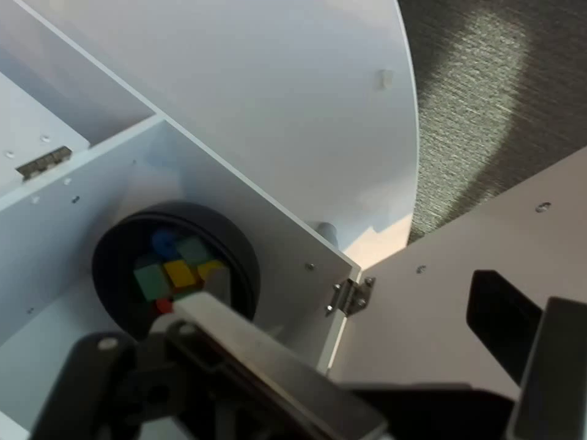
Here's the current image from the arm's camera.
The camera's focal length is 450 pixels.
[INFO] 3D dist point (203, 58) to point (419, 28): 74.1 cm
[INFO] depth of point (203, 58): 46.7 cm
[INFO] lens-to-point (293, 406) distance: 7.8 cm
